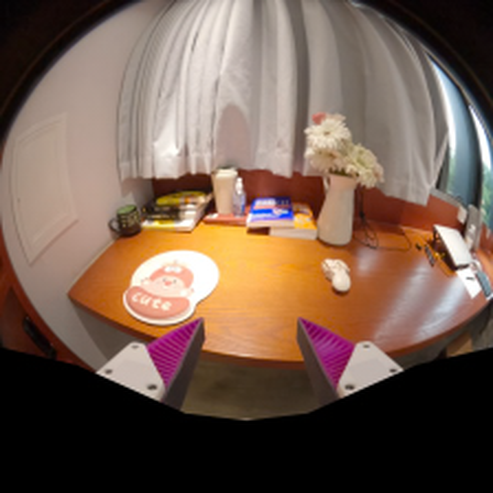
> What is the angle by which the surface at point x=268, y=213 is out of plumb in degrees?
84°
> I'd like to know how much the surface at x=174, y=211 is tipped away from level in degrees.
55°
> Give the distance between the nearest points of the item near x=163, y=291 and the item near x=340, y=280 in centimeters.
26.0 centimetres
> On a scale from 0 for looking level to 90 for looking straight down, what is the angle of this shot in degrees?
34°
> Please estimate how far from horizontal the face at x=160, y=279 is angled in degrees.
2°
